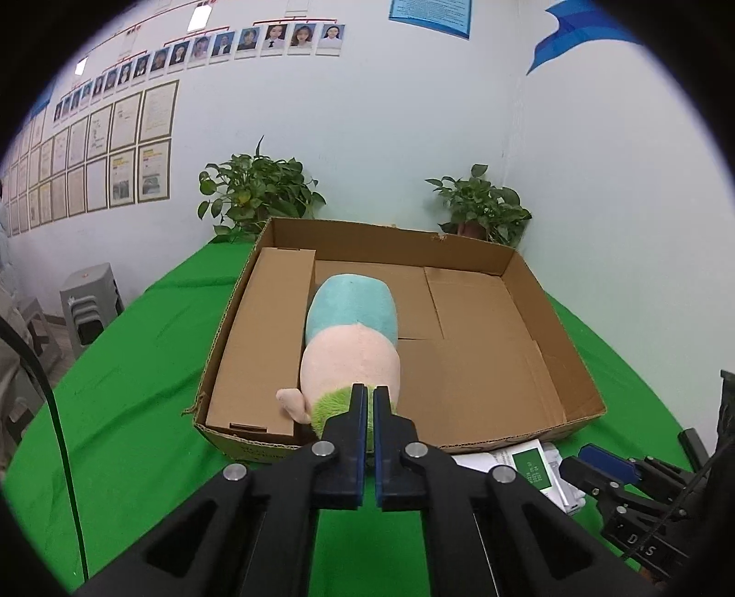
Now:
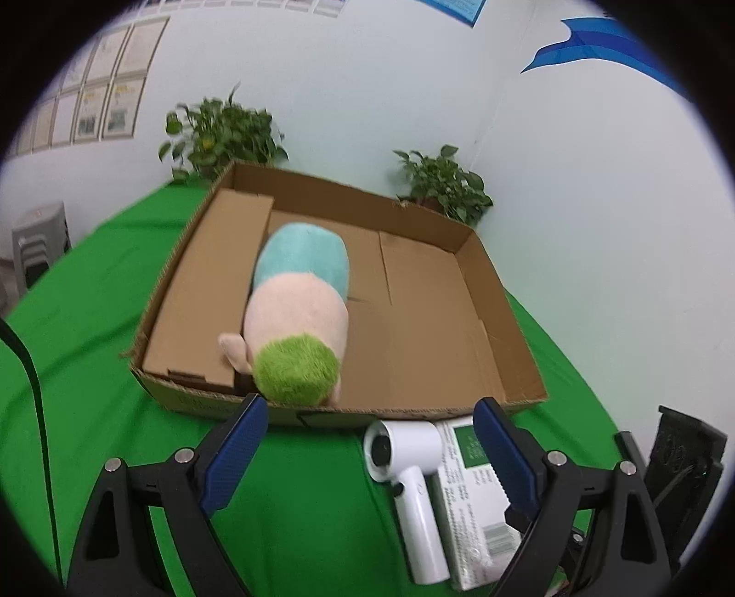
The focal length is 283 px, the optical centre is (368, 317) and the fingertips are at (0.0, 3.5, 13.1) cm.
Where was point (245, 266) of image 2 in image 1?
[296, 320]
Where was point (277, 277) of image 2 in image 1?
[327, 331]
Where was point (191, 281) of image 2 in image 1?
[245, 340]
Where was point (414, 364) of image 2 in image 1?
[471, 396]
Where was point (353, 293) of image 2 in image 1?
[402, 333]
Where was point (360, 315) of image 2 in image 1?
[412, 354]
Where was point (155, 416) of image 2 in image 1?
[219, 465]
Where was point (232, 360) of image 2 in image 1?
[291, 412]
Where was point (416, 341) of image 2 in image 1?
[471, 372]
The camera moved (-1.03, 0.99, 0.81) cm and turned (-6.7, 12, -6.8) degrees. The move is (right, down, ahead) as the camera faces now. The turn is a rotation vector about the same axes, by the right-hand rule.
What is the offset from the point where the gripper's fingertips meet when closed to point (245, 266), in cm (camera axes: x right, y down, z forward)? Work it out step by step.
Same point in image 1: (296, 320)
Lens distortion: too large to triangulate
Estimated depth ~ 26.8 cm
Right of the camera ~ -12.6 cm
Down from the camera ~ -5.2 cm
Offset = (right, down, depth) - fingertips = (-12.6, -5.2, 26.8) - (0.0, 3.5, 13.1) = (-12.6, -8.7, 13.7) cm
If I closed now, would that point be between the fingertips? no
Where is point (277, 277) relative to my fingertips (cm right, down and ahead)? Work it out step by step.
Same point in image 1: (327, 331)
Lens distortion: too large to triangulate
Estimated depth ~ 22.8 cm
Right of the camera ~ -7.7 cm
Down from the camera ~ -3.3 cm
Offset = (right, down, depth) - fingertips = (-7.7, -3.3, 22.8) - (0.0, 3.5, 13.1) = (-7.7, -6.8, 9.7) cm
If I closed now, would that point be between the fingertips? no
